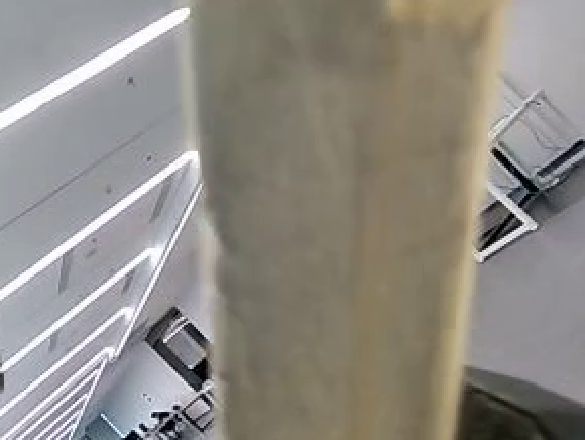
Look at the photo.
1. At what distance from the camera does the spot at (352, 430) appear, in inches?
2.6 inches
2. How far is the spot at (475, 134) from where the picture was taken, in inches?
2.6 inches
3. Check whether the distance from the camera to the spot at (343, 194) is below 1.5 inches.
no
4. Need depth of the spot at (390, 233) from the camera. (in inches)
2.6 inches
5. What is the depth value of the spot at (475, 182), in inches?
2.7 inches
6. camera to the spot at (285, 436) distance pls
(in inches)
2.6 inches
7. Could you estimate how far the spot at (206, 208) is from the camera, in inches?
2.5 inches
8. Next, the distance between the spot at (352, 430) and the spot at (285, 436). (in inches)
0.3 inches
